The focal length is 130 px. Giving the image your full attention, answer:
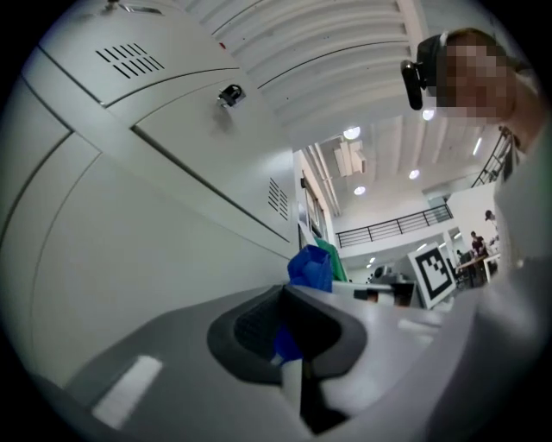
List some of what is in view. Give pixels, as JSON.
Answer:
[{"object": "cloth", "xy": [310, 268]}]

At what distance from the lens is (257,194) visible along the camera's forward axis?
0.586 feet

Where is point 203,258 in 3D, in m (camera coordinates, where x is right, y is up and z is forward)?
(-0.058, -0.029, 0.091)

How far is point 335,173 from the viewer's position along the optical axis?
15.312 ft

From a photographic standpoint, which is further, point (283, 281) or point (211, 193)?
point (283, 281)

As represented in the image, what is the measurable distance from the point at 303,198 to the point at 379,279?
203.7 centimetres

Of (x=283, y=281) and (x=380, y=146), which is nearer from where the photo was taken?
(x=283, y=281)

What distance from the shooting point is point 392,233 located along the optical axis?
4.483 meters

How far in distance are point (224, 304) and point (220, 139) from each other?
0.168 meters

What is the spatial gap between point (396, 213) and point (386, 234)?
1.046m

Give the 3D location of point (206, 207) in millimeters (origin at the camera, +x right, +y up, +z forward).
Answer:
(-62, 12, 105)

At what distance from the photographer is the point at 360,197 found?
18.073 feet

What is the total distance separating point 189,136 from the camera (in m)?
0.098

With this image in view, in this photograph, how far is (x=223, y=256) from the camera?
0.356 ft

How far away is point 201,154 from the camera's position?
108 millimetres

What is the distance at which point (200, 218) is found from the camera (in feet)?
0.320

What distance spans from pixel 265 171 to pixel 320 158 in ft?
14.322

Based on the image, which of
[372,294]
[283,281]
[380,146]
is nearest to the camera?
[372,294]
